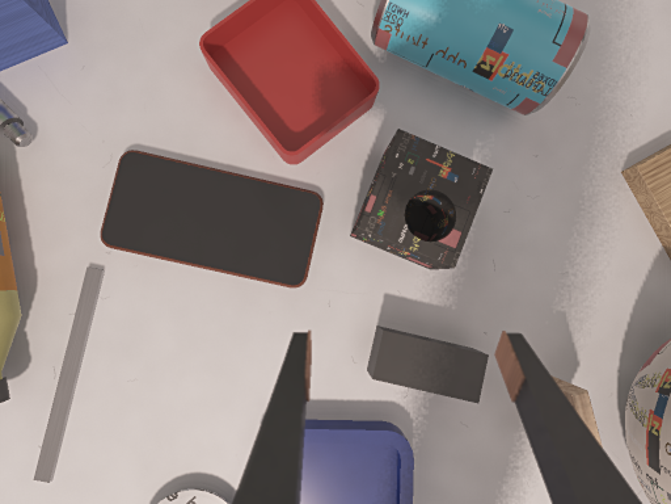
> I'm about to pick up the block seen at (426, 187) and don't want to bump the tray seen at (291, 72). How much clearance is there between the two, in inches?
1.2
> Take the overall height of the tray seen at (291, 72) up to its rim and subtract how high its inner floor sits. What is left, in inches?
0.8
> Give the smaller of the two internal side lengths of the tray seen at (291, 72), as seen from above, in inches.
3.0
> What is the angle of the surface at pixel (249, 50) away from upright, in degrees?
90
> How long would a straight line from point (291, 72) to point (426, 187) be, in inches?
5.2
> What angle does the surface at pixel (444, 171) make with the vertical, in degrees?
90
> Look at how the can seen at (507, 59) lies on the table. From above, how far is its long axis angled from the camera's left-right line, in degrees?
24
